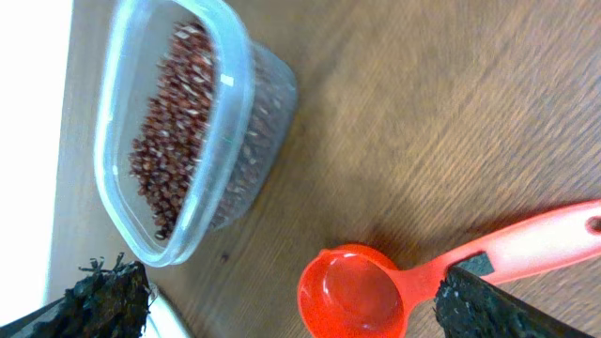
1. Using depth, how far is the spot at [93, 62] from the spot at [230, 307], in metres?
Somewhere around 0.351 m.
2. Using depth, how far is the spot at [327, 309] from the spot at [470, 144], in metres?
Somewhere around 0.122 m.
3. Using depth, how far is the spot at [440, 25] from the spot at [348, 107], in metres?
Somewhere around 0.061 m.
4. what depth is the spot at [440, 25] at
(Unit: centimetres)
Somewhere near 14.5 cm.
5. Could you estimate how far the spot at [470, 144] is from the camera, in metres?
Looks like 0.143 m.
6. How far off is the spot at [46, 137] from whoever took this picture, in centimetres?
Its depth is about 48.1 cm.
